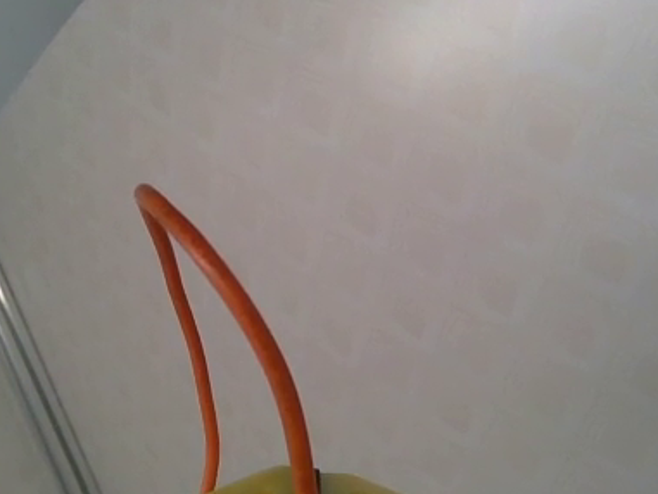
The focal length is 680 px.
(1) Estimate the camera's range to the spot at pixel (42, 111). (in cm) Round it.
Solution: 63
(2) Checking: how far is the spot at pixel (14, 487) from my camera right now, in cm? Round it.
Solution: 77
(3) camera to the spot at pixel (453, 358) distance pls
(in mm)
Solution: 431
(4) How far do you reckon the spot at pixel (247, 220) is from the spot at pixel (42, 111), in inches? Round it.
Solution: 10
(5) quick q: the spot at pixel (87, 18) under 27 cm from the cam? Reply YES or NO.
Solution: NO
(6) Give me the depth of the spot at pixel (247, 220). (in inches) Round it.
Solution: 20
